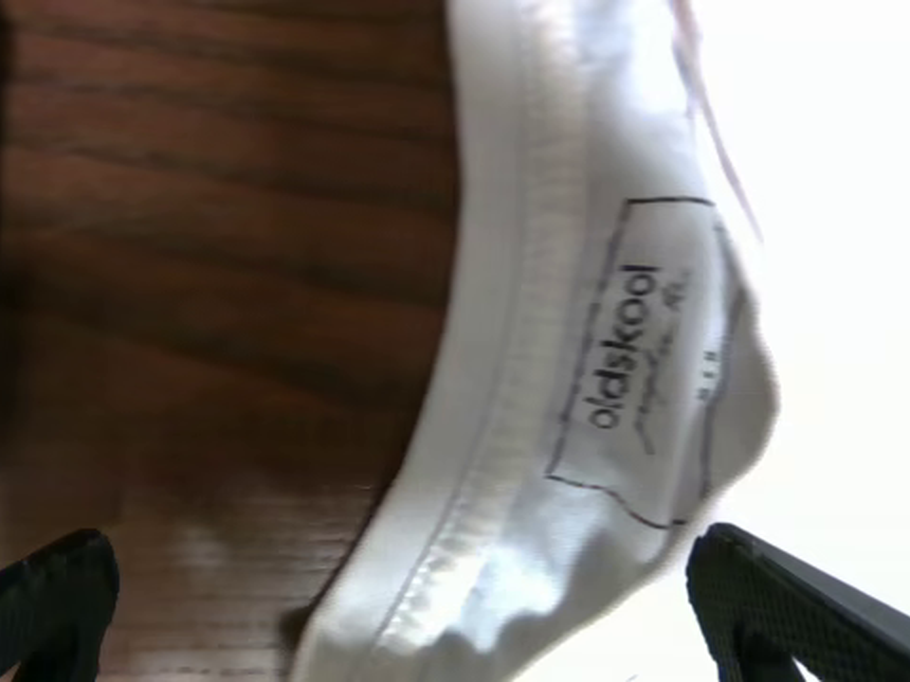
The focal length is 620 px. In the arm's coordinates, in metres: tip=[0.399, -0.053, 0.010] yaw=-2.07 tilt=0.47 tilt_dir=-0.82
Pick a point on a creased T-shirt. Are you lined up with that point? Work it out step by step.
Creased T-shirt: at (600, 410)
Where the gripper would land: (382, 519)
Error right in the image: about 0.043 m
Error up in the image: about 0.020 m
Image right, in the arm's axes = (cos(yaw), sin(yaw)) = (cos(-2.07), sin(-2.07)) = (-0.479, -0.878)
Image up, in the arm's axes = (-sin(yaw), cos(yaw)) = (0.878, -0.479)
Move = error right * image right + error up * image up = 0.043 * (-0.479, -0.878) + 0.020 * (0.878, -0.479) = (-0.003, -0.047) m
New position = tip + move = (0.399, -0.053) + (-0.003, -0.047) = (0.396, -0.100) m
Distance to move = sqrt((-0.003)^2 + (-0.047)^2) = 0.047 m
Lined up (within 0.02 m)? 0.047 >= 0.02, so no
